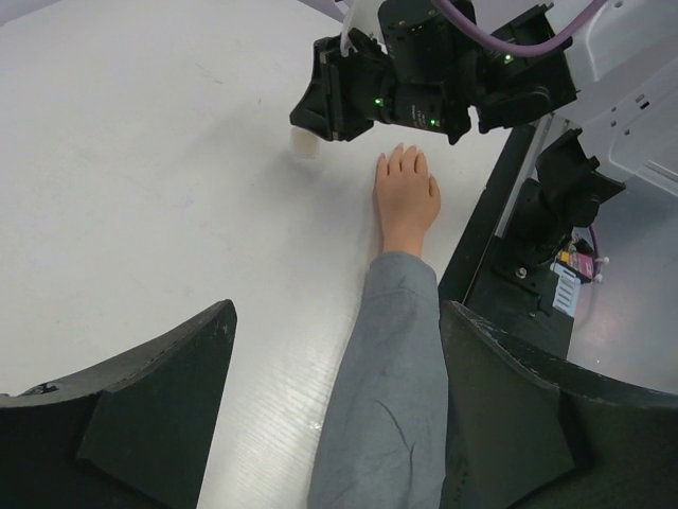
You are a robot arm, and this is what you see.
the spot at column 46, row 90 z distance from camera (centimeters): 52.6
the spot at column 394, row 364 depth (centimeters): 37.9
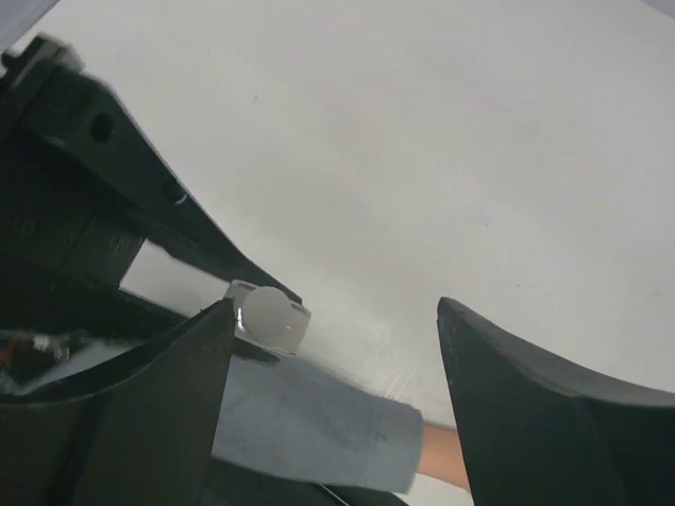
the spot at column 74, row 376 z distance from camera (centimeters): 7.9
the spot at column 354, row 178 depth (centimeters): 49.0
